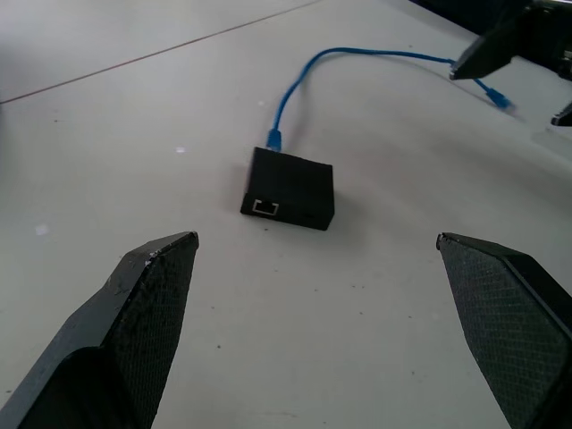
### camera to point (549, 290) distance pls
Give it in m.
0.065

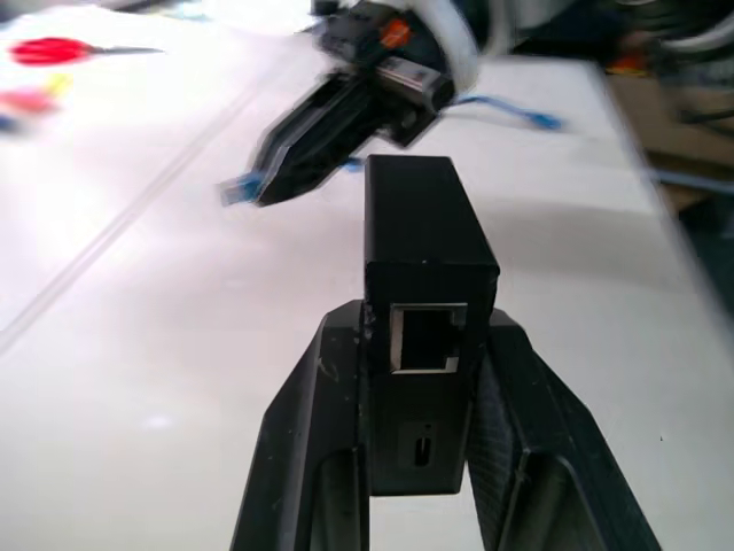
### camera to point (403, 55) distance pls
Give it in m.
0.187

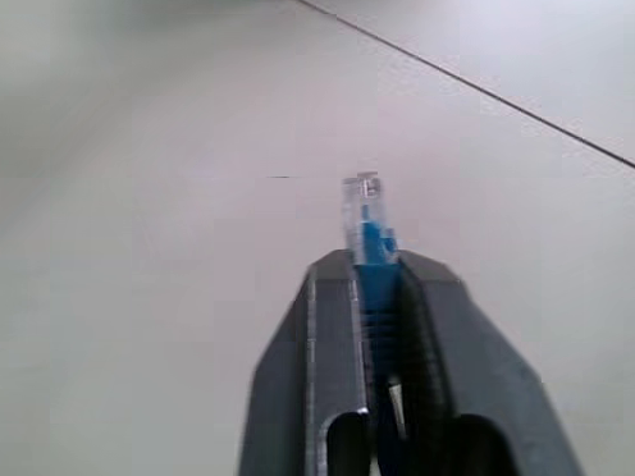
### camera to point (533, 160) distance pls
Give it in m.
0.208

